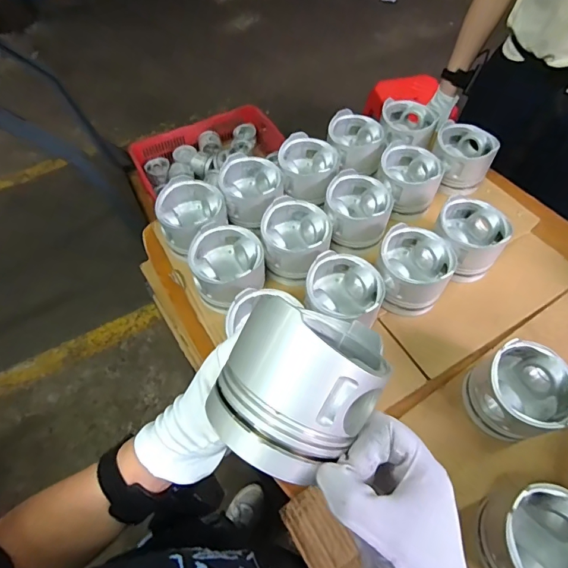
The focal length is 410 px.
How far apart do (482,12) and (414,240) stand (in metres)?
0.61

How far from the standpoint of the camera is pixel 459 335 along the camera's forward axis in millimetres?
598

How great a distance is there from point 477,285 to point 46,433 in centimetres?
145.1

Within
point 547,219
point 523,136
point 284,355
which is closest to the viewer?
point 284,355

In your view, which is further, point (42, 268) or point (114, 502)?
point (42, 268)

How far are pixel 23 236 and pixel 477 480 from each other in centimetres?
189.6

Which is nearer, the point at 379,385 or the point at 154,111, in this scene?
the point at 379,385

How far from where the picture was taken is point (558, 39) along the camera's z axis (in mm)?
749

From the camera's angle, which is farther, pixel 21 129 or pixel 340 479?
pixel 21 129

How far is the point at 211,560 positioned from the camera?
0.881 ft

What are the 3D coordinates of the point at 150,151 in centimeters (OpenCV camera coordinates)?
(-56.2, -55.4, 173.8)

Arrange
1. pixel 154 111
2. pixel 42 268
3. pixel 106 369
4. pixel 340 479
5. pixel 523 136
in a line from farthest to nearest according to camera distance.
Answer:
pixel 154 111 > pixel 42 268 > pixel 106 369 > pixel 523 136 > pixel 340 479

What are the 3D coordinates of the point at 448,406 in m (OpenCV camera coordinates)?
(0.214, 0.159, 0.538)

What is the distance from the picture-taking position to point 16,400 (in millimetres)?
1453

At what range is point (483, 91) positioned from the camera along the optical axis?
3.150 feet

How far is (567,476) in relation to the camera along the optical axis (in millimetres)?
503

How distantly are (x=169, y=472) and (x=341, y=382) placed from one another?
171mm

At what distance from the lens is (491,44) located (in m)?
0.98

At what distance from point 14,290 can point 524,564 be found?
1.91 metres

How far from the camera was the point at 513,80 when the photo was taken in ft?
2.90

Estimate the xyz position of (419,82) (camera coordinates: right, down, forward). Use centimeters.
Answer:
(57.4, -85.0, 175.2)

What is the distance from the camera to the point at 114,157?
1737mm

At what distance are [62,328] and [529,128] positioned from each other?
1.75 meters
